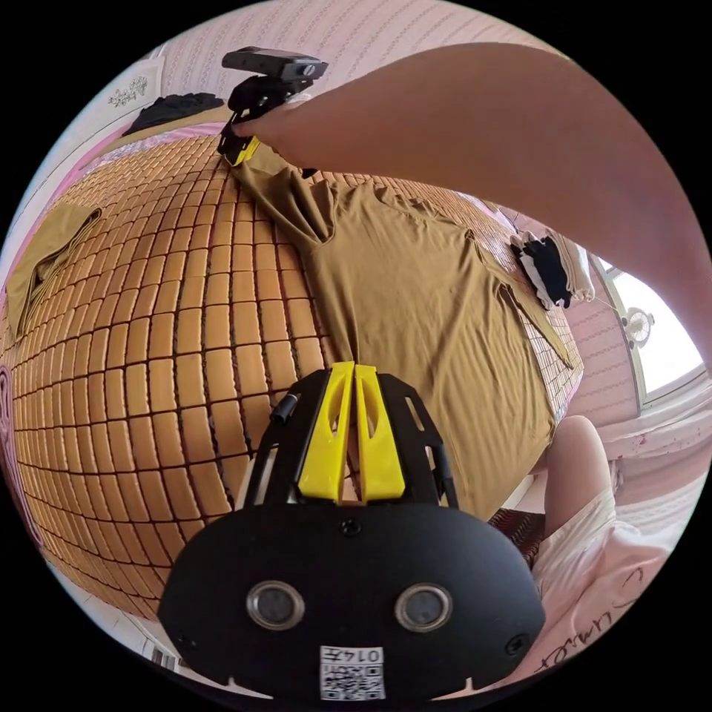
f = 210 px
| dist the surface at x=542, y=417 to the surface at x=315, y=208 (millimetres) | 648 |
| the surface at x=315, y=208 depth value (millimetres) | 260 |
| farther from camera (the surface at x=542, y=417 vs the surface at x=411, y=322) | surface at x=542, y=417 |
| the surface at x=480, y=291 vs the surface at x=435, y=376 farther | surface at x=480, y=291 |
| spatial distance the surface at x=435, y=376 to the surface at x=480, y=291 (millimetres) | 312 |
